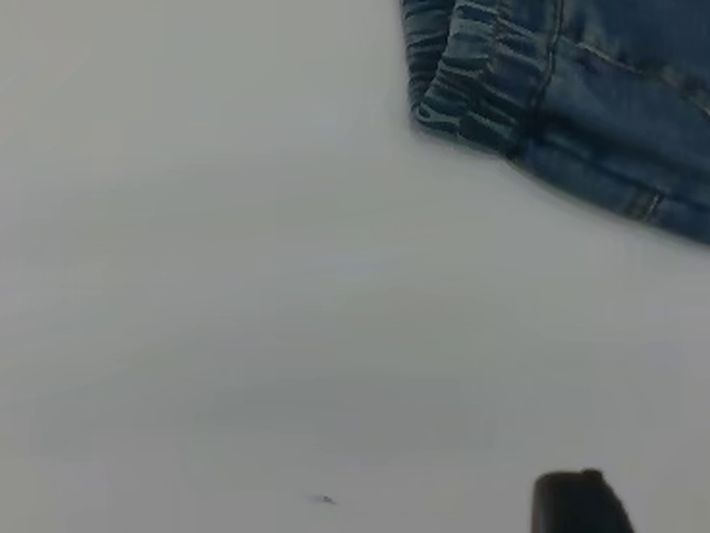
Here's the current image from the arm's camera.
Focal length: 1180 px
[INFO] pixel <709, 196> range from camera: 442mm
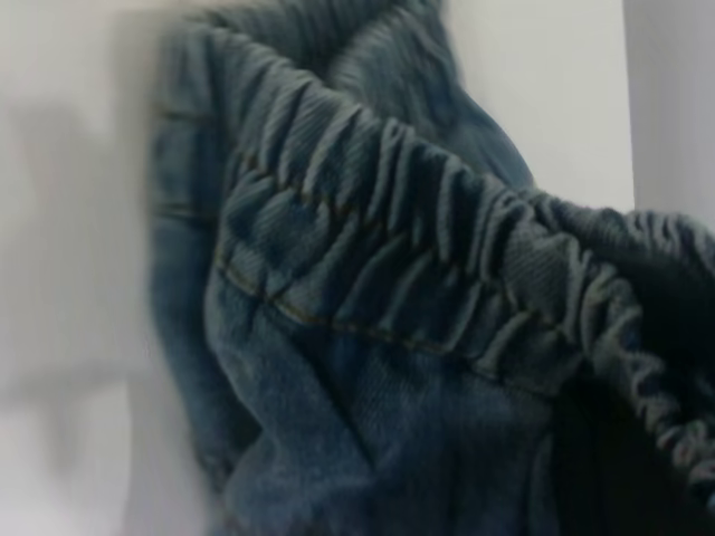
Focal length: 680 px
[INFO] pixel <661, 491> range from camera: 91mm
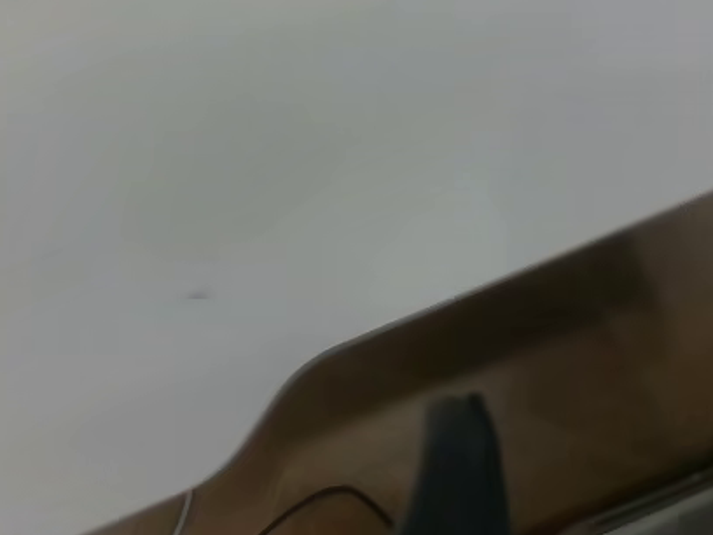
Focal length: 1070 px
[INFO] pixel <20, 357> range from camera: 355mm
